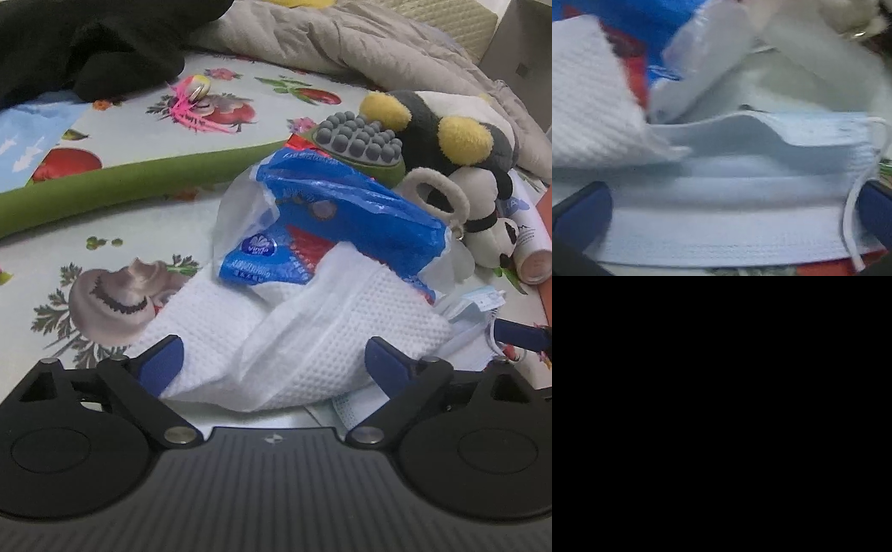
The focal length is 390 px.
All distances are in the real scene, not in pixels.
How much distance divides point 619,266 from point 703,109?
0.289 feet

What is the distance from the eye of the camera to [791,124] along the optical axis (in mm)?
148

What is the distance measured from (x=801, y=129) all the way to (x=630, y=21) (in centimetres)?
9.6

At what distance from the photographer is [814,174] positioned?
15.8 centimetres

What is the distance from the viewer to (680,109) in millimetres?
171

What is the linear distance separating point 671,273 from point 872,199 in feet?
0.260

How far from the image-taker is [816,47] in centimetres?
18.8

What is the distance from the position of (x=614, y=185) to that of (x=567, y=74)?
53 millimetres

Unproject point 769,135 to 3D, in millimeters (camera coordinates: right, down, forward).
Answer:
(18, -1, 147)

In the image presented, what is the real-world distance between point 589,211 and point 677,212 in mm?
48

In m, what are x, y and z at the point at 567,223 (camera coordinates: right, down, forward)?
(-0.044, 0.025, 0.102)

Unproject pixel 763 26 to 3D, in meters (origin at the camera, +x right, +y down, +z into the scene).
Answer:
(0.022, -0.060, 0.204)

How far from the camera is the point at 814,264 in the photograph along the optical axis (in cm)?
14.4

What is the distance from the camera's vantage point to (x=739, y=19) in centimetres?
16.6

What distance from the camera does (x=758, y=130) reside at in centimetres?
14.7

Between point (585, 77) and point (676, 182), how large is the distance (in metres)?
0.060

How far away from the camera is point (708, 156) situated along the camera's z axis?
15.7 centimetres

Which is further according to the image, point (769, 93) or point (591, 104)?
point (769, 93)

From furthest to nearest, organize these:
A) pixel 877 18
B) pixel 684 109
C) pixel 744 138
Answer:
1. pixel 877 18
2. pixel 684 109
3. pixel 744 138

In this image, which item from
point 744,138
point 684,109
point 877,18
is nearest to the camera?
point 744,138

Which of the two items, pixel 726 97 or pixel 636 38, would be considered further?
pixel 726 97

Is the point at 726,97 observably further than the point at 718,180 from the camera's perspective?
Yes

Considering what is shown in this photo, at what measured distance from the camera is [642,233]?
15.4cm
